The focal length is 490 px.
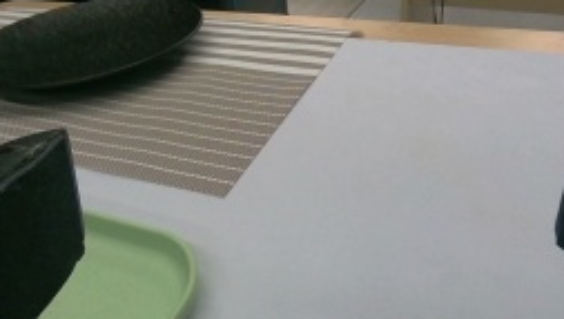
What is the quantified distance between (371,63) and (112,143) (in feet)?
0.680

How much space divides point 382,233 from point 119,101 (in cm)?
23.3

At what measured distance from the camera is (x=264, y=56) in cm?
41.8

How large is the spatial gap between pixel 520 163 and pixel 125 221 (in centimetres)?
21.1

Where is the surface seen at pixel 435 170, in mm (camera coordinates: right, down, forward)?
(86, 6, 269)

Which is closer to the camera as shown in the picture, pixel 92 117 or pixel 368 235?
pixel 368 235

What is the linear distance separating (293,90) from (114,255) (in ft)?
0.607

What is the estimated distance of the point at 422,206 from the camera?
24.6cm

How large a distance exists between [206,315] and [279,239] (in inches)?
2.04

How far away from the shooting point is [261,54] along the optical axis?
42.1 cm

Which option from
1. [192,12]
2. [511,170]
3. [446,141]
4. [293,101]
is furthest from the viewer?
[192,12]

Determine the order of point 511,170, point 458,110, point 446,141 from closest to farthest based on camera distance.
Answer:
point 511,170 → point 446,141 → point 458,110

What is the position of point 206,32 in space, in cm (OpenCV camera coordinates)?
(-7.4, -12.5, 47.5)

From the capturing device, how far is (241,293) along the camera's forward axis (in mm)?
212

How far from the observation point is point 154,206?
0.265 metres

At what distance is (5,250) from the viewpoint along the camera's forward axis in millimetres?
70

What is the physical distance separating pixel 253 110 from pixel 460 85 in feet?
0.490

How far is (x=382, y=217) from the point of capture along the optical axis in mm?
242

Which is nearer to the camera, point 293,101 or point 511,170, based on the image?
point 511,170

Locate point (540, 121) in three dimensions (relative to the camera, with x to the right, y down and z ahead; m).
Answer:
(0.161, -0.024, 0.298)

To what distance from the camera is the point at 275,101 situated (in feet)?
1.145

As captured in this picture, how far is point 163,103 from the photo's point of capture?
1.185 feet

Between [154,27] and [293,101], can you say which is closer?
[293,101]
